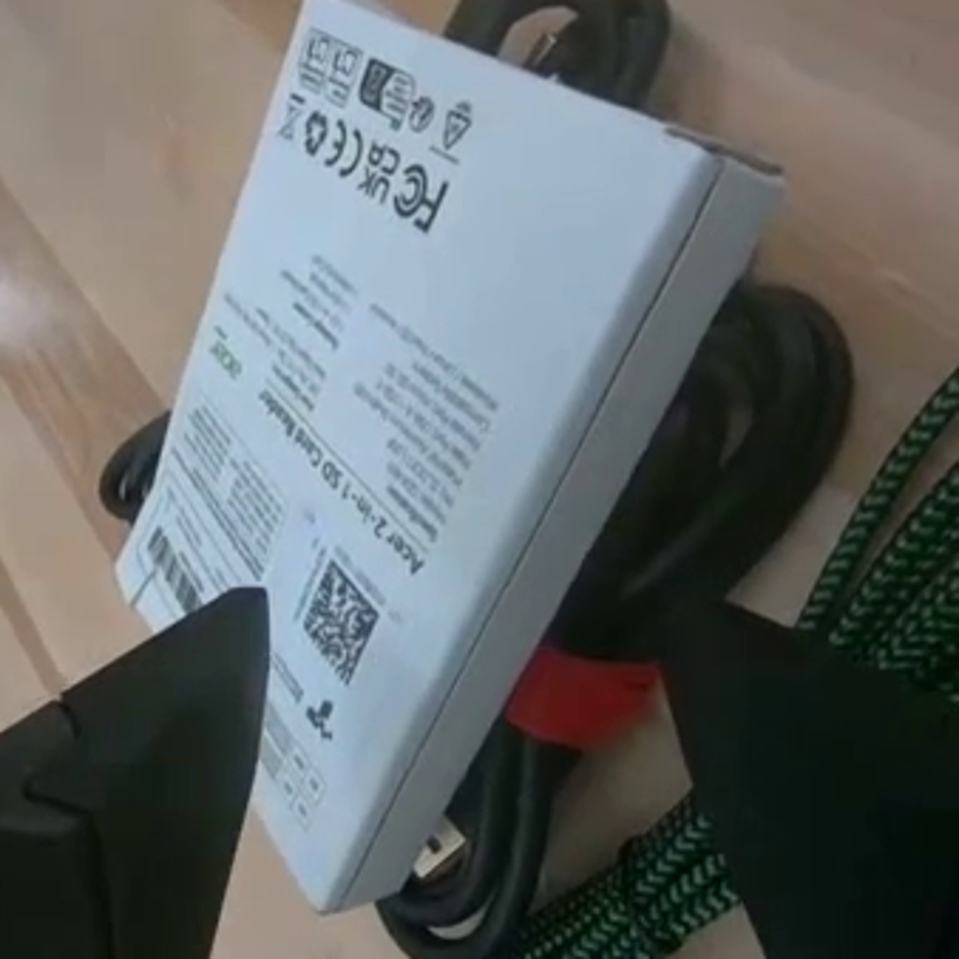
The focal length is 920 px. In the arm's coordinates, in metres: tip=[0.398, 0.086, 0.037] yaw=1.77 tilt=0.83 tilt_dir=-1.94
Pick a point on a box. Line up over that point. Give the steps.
Box: at (435, 486)
Going straight down, the gripper lands at: (486, 621)
Offset right in the image ≈ -0.006 m
Offset up in the image ≈ 0.016 m
Image right, in the arm's axes = (cos(yaw), sin(yaw)) = (cos(1.77), sin(1.77)) = (-0.198, 0.980)
Image up, in the arm's axes = (-sin(yaw), cos(yaw)) = (-0.980, -0.198)
Move = offset right * image right + offset up * image up = -0.006 * (-0.198, 0.980) + 0.016 * (-0.980, -0.198) = (-0.014, -0.009) m
Target = tip + move = (0.398, 0.086) + (-0.014, -0.009) = (0.384, 0.077) m
Length of the move = sqrt((-0.014)^2 + (-0.009)^2) = 0.017 m
Lined up to begin with (within 0.02 m)? 0.017 < 0.02, so yes
